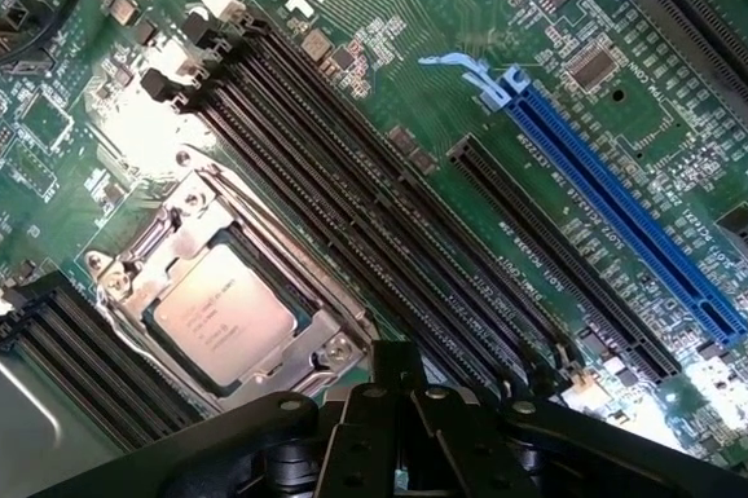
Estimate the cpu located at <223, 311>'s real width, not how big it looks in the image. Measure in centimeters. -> 3.9 cm.
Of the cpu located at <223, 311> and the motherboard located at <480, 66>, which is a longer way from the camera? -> The cpu.
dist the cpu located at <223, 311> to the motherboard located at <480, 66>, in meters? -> 0.111 m.
